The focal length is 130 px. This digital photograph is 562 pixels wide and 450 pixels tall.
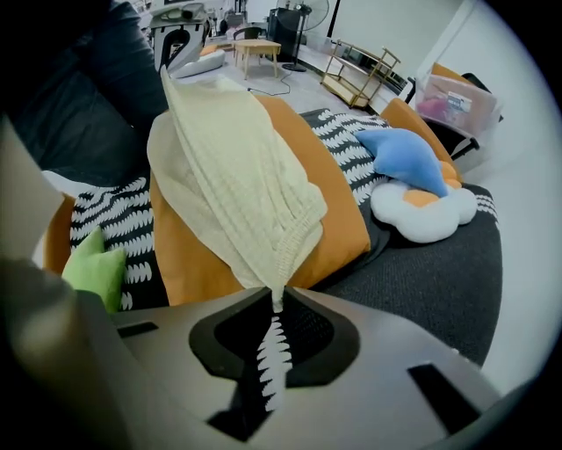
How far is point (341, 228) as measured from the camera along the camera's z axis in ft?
0.751

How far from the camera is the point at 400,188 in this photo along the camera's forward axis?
1.024 feet

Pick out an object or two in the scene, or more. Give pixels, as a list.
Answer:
- blue star pillow [404,154]
- white cloud cushion [426,206]
- shorts [238,185]

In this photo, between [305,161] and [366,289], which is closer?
[366,289]

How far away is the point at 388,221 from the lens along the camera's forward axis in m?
0.296

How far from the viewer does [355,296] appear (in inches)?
7.63

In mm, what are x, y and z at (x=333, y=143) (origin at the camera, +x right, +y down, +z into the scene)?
(170, -253, 374)

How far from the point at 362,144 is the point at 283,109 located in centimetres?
32.9

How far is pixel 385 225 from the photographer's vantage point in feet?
1.043

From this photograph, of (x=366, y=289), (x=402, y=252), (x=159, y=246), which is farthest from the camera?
(x=402, y=252)

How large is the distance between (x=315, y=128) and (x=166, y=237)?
1.646 feet

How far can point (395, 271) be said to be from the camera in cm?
19.9

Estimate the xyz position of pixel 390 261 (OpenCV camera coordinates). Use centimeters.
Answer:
(24.2, 8.6, 23.8)

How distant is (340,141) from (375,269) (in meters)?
0.391

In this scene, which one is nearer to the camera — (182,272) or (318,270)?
(182,272)

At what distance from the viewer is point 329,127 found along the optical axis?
0.397 metres

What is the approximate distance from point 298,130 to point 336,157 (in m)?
0.161

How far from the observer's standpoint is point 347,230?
0.763 ft
